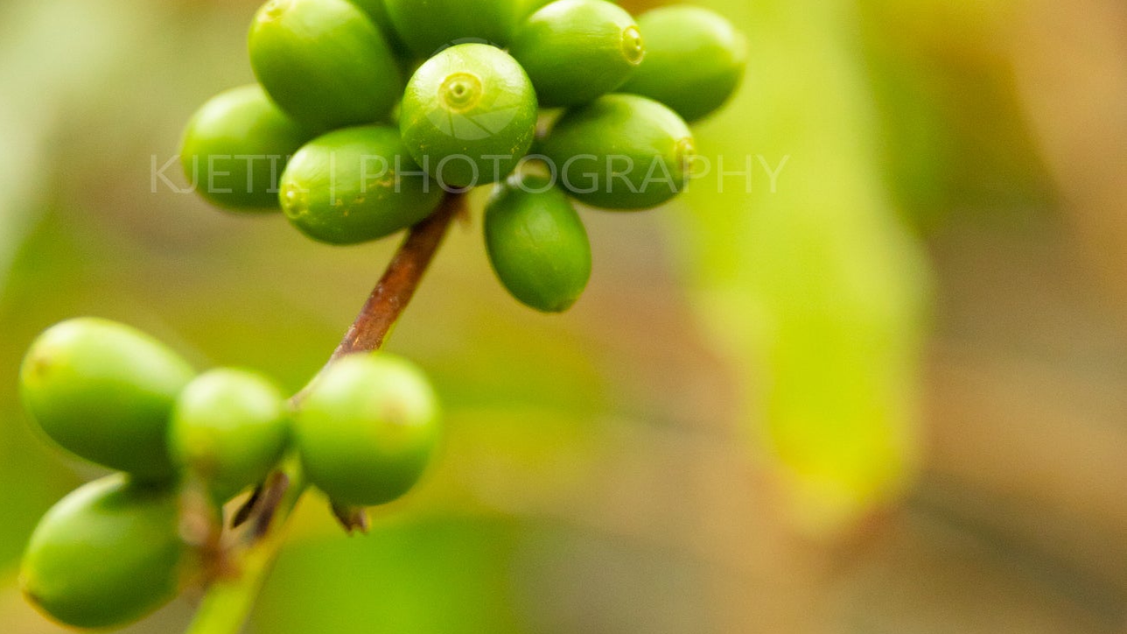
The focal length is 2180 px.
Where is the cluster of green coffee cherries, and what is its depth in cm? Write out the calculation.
Pixel: (465, 95)
Edges: (189, 122), (736, 82)
Apparent span = sqrt((736 - 189)**2 + (122 - 82)**2) = 548 px
True span ~ 4.5 cm
Depth = focal length * true span / apparent span = 2180 * 4.5 / 548 = 17.9 cm
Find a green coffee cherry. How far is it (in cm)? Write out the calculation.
Pixel: (104, 394)
Edges: (35, 341), (171, 468)
Apparent span = sqrt((171 - 35)**2 + (468 - 341)**2) = 186 px
True span ~ 1.4 cm
Depth = focal length * true span / apparent span = 2180 * 1.4 / 186 = 16.4 cm
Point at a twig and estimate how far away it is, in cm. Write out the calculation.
Pixel: (400, 279)
Edges: (334, 362), (458, 193)
Apparent span = sqrt((458 - 334)**2 + (362 - 193)**2) = 210 px
True span ~ 1.6 cm
Depth = focal length * true span / apparent span = 2180 * 1.6 / 210 = 16.6 cm
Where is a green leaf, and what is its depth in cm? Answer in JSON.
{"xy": [801, 200], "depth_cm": 27.6}
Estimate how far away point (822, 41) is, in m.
0.287
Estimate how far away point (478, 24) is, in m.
0.177
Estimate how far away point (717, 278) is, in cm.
27.8
